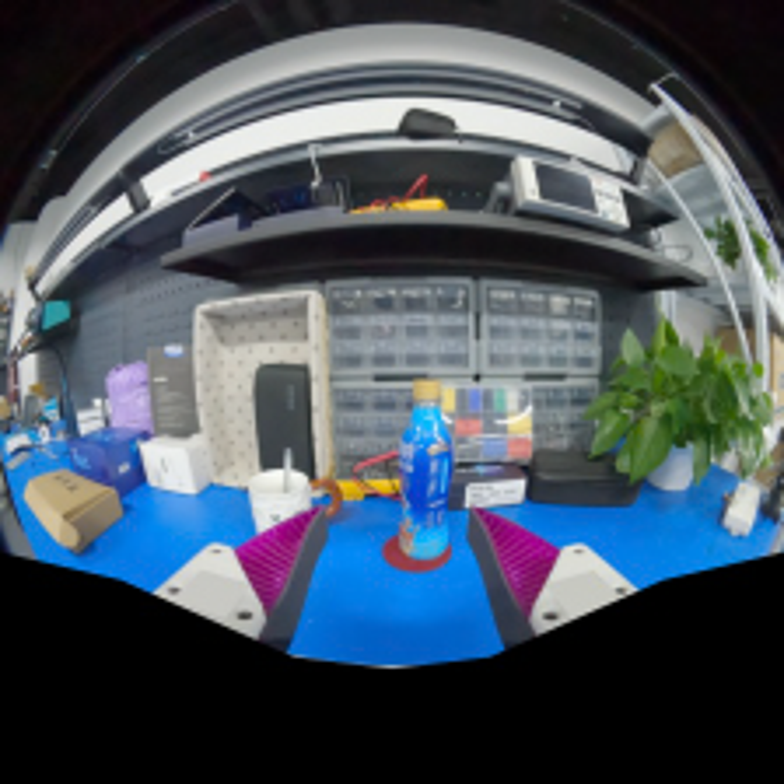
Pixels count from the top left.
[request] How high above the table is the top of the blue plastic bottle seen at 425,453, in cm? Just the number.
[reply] 20.7
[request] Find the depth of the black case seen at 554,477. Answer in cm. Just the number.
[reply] 41.8
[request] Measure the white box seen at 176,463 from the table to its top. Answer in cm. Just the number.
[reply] 9.0
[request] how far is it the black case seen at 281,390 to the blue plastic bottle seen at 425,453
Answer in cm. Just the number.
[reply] 28.6
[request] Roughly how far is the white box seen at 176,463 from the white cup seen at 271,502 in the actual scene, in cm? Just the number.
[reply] 29.3
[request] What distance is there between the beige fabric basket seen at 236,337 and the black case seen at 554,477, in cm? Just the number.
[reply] 62.8
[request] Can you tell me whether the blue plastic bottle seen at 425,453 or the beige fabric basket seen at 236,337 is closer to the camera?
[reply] blue plastic bottle
